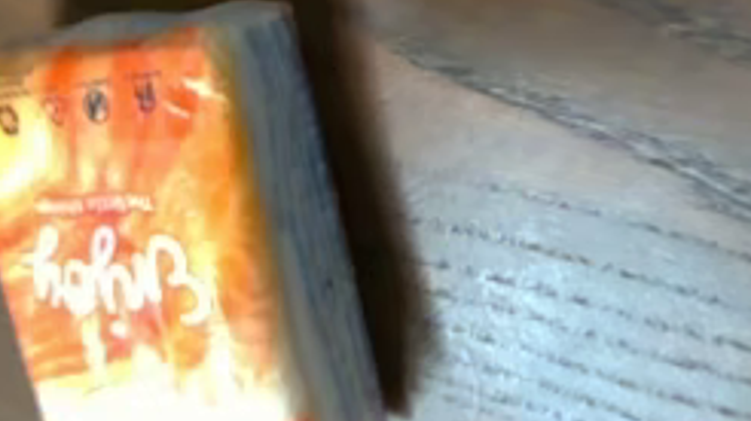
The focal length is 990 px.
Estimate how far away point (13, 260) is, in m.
0.147
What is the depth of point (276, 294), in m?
0.133
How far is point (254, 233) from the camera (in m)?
0.131
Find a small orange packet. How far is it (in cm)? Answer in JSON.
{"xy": [135, 129], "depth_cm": 13.1}
